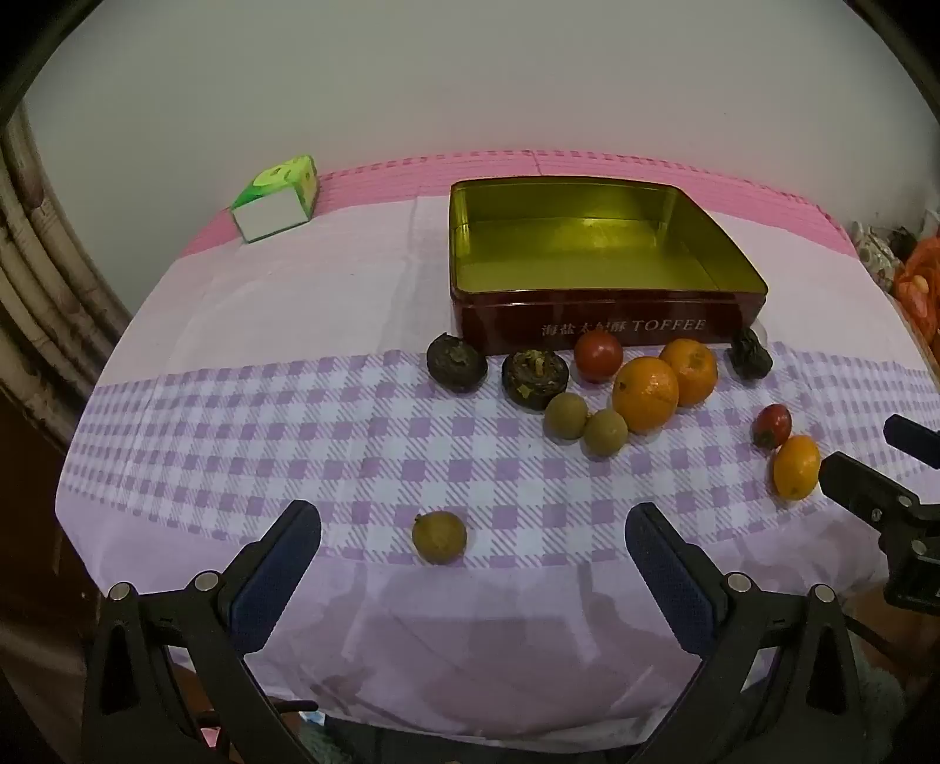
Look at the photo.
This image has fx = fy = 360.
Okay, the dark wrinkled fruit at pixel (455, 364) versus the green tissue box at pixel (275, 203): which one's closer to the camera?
the dark wrinkled fruit

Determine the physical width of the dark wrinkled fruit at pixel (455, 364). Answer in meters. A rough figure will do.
approximately 0.04 meters

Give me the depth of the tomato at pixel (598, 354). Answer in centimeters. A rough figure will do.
approximately 20 centimeters

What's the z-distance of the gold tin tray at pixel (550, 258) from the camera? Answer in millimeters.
approximately 294 millimeters

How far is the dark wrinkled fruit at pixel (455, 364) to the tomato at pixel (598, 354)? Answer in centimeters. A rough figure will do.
approximately 9 centimeters

